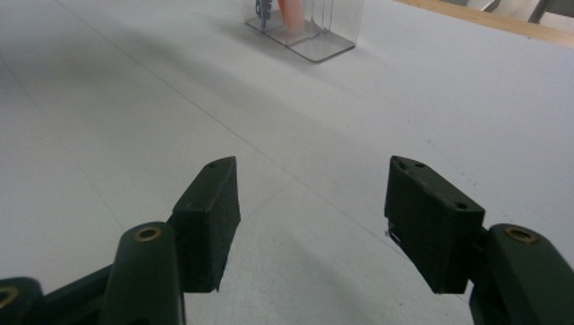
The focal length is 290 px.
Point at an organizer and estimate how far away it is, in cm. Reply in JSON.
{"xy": [313, 25], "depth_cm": 25.0}
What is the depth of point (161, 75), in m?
0.27
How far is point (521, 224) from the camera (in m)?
0.16
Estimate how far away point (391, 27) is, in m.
0.32
